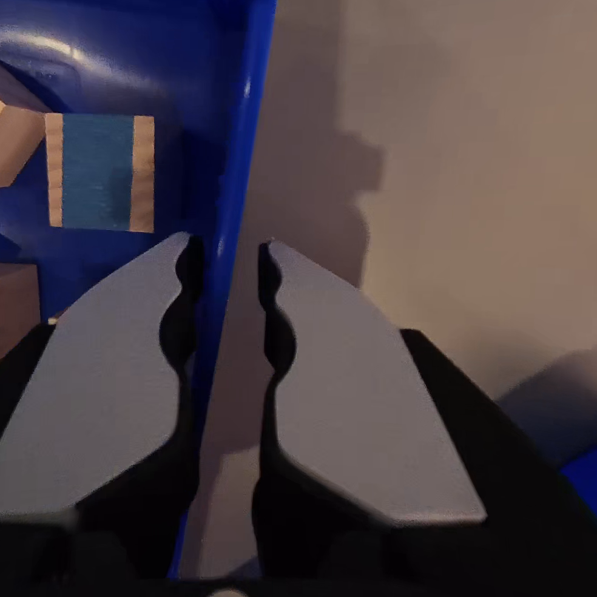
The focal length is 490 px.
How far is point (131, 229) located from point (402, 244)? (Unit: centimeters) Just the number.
10.8
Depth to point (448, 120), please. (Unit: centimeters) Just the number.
19.4
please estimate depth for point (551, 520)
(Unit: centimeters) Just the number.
6.9
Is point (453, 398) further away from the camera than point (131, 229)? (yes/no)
No.
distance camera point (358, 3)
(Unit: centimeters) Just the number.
18.3
